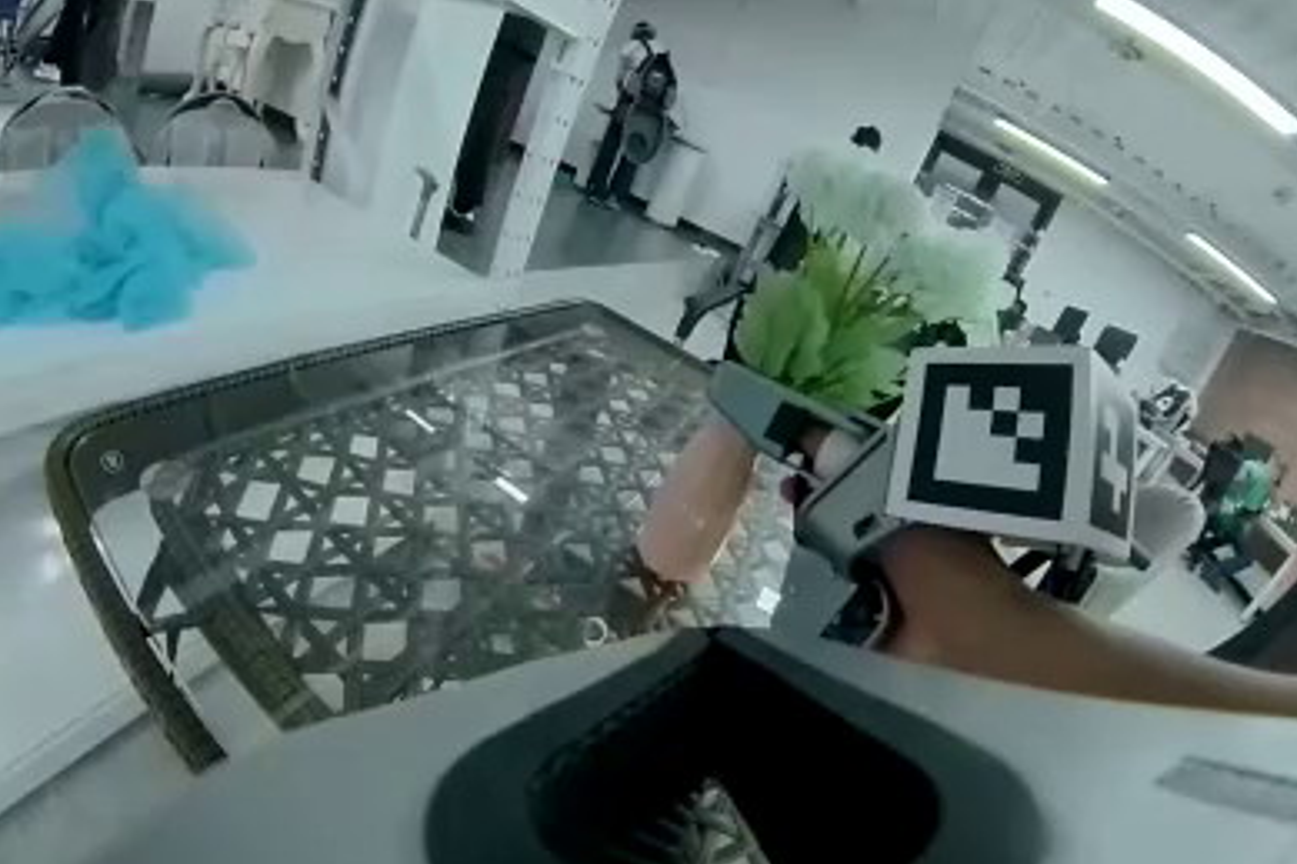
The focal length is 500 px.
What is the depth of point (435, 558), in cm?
26.9
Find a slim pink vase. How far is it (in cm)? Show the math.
Pixel: (701, 495)
Edge pixels: (664, 483), (736, 519)
Span in pixels = sqrt((736 - 664)**2 + (519 - 483)**2) = 80 px
Actual span ~ 5.0 cm
Distance = focal length * actual span / span in pixels = 500 * 5.0 / 80 = 31.2 cm
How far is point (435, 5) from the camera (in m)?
0.74
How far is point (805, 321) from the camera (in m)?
0.25
